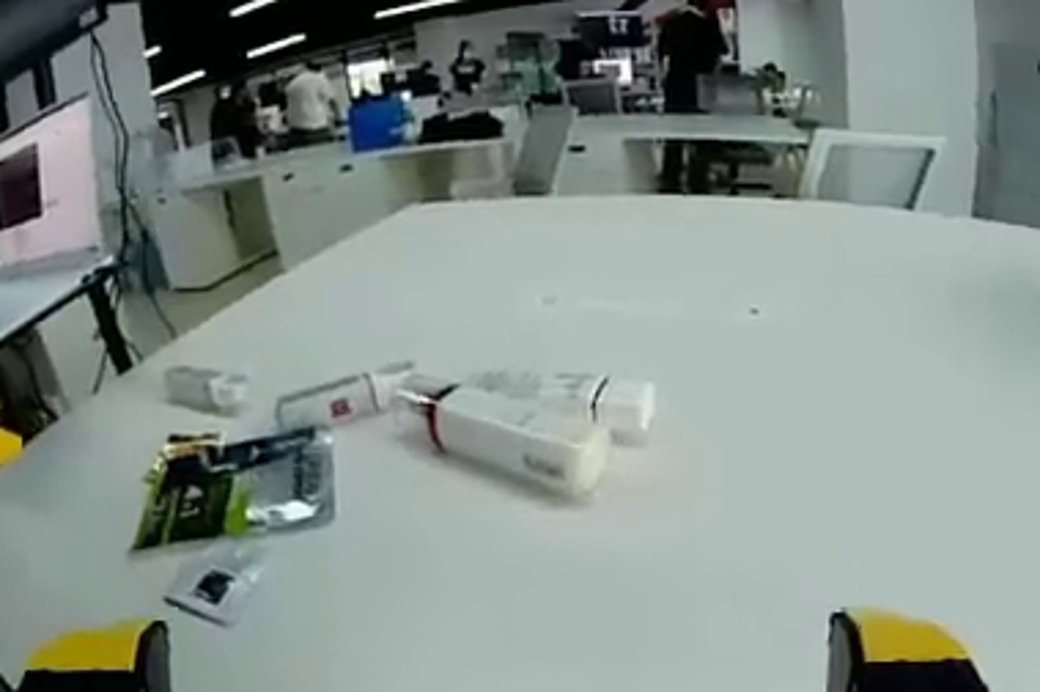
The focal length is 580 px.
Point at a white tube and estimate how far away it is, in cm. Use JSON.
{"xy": [552, 448], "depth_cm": 35.3}
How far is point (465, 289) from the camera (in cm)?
73.1
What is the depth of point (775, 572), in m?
0.276
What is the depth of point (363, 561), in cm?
32.9
